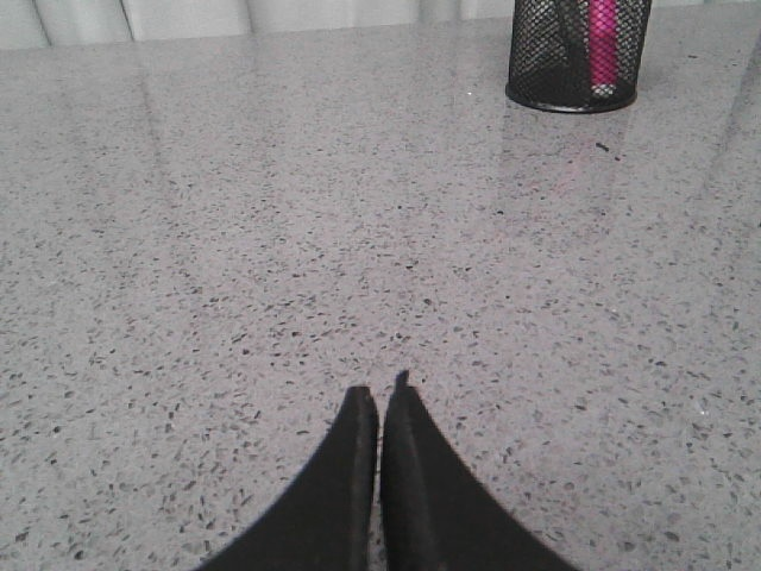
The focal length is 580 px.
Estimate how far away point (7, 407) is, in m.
0.181
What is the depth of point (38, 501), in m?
0.154
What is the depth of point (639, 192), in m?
0.275
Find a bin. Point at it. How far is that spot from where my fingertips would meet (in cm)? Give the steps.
Where the fingertips would meet: pixel (379, 428), depth ≈ 11.6 cm
Bin: pixel (579, 61), depth ≈ 34.7 cm
Forward = object depth − fingertip depth = 34.7 − 11.6 = 23.1 cm
Right of the fingertips ≈ 11.7 cm
Down from the fingertips ≈ -15.1 cm
Total distance = √(forward² + right² + down²) = √(23.1² + 11.7² + (-15.1)²) = 30.0 cm
